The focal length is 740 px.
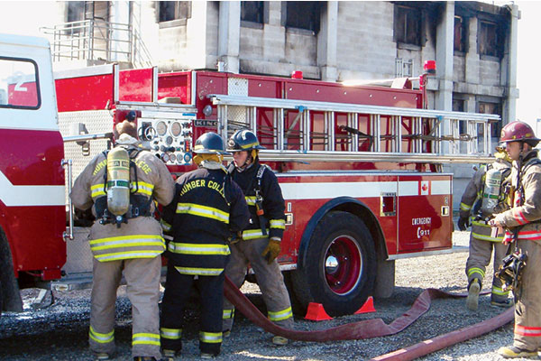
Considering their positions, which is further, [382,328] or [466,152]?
[466,152]

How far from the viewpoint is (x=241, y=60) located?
20188mm

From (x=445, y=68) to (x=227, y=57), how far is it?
918cm

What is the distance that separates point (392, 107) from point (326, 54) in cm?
1386

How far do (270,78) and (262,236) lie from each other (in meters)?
1.90

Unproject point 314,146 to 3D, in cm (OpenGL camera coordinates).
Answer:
(45, 35, -764)

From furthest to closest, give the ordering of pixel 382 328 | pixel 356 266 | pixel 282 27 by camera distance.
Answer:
1. pixel 282 27
2. pixel 356 266
3. pixel 382 328

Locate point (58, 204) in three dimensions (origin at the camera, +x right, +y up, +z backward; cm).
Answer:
(-164, -18, -567)

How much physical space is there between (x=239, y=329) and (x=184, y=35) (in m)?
14.5

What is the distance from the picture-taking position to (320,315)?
7.25m

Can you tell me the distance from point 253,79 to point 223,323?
2.46 metres

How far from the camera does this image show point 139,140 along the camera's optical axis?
6.12 metres

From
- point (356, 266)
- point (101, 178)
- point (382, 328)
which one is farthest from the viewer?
point (356, 266)

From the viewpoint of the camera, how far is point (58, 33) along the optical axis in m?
20.8

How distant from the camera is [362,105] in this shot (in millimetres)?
8102

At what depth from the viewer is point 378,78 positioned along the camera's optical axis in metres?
23.8

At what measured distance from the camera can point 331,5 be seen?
22.0m

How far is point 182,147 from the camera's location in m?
6.48

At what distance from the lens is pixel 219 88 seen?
6992 mm

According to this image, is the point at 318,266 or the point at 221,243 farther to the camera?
the point at 318,266

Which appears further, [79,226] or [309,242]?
[309,242]

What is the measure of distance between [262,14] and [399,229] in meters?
14.0

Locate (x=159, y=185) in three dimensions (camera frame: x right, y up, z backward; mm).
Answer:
(-847, -38, -5594)
